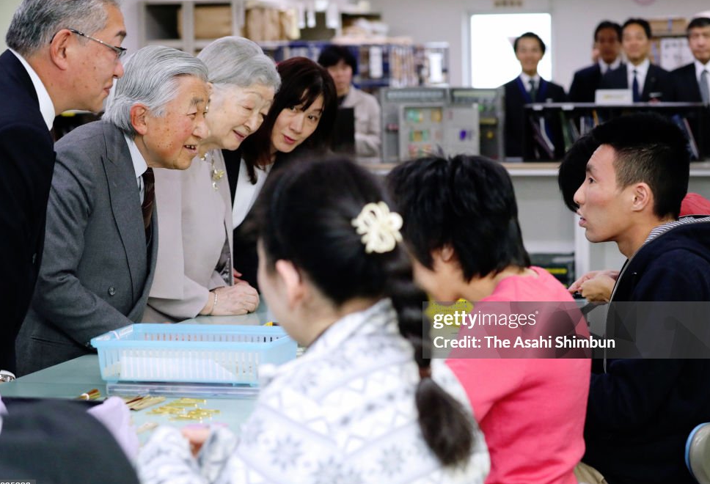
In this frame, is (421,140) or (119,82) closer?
(119,82)

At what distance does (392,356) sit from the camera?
111cm

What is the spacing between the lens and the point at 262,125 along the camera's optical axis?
10.6ft

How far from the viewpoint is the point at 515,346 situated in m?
1.51

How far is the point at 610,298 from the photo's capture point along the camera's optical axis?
226cm

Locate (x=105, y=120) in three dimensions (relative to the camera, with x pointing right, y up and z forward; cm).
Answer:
(-66, 32, 239)

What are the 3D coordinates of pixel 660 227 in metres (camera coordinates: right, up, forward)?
(0.71, 0.03, 2.09)

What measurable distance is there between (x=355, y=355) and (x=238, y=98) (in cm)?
187

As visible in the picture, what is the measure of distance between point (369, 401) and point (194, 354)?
86 centimetres

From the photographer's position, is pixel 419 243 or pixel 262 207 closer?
pixel 262 207

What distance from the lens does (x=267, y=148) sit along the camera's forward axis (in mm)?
3241

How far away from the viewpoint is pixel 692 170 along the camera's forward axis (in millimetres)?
5558

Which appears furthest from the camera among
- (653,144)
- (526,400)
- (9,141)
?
(653,144)

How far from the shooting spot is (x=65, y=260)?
218 centimetres

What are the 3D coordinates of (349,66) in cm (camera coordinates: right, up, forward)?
(-4, 140, 720)

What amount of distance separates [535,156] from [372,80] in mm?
3744

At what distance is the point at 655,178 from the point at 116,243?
4.43ft

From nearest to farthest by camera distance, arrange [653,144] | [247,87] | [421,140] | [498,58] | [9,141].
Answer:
1. [9,141]
2. [653,144]
3. [247,87]
4. [421,140]
5. [498,58]

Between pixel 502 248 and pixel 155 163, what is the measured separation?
122cm

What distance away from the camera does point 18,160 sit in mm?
1822

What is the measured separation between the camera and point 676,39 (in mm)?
11120

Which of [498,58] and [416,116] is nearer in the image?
[416,116]

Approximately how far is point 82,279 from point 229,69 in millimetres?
898
